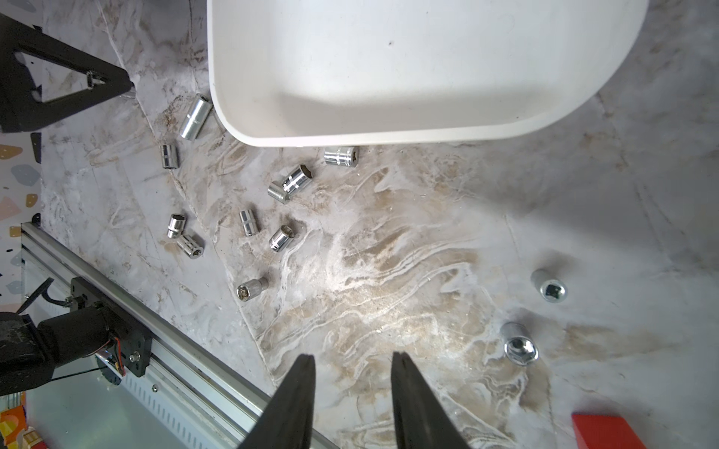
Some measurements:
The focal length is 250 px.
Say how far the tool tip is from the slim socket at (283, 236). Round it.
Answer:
16 cm
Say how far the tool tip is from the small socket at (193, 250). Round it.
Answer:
27 cm
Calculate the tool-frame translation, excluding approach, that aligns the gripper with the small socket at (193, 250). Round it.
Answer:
19 cm left / 7 cm down
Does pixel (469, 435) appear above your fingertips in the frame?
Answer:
no
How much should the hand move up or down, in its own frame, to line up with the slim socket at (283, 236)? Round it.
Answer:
3 cm down
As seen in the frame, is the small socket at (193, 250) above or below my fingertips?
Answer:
above
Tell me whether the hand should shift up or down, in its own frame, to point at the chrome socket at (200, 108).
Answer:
up
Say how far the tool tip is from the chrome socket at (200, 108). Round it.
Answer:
29 cm
